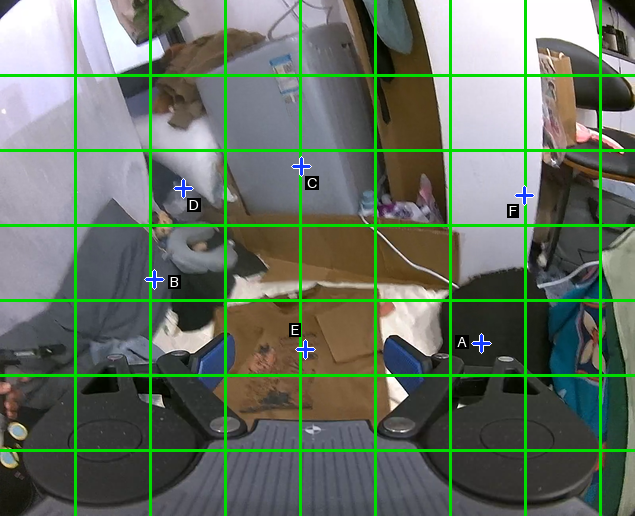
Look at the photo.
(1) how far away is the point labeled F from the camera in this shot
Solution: That's 55.3 cm.
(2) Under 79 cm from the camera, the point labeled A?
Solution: yes
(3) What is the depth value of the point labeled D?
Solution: 108.7 cm from the camera.
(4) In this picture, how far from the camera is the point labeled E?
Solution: Depth: 82.5 cm.
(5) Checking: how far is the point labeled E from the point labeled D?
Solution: Approximately 79.8 cm.
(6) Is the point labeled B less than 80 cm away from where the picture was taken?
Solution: no
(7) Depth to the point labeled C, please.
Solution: Depth: 90.3 cm.
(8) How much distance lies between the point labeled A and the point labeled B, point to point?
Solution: Close to 109.3 cm.
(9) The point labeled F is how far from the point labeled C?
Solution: Approximately 65.6 cm.
